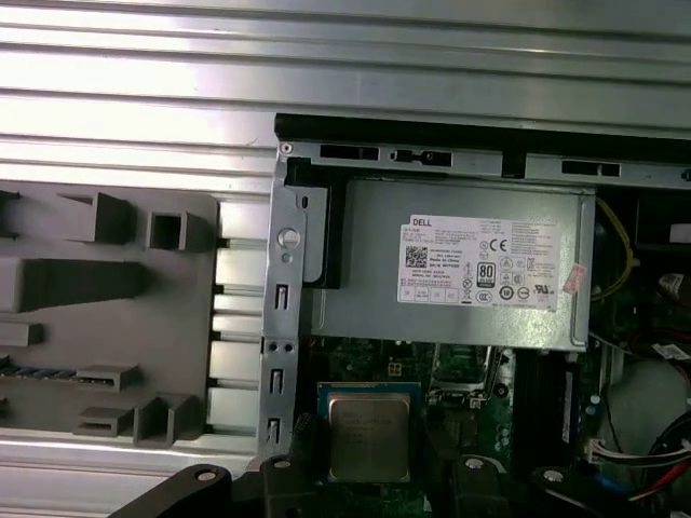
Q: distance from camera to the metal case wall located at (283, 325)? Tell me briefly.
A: The metal case wall located at (283, 325) lies at roughly 19.3 centimeters from the camera.
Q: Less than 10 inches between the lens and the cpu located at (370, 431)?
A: Yes.
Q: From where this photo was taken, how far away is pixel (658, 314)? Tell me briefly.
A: The camera is separated from pixel (658, 314) by 35.0 centimeters.
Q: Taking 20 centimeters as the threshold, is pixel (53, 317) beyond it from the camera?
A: Yes.
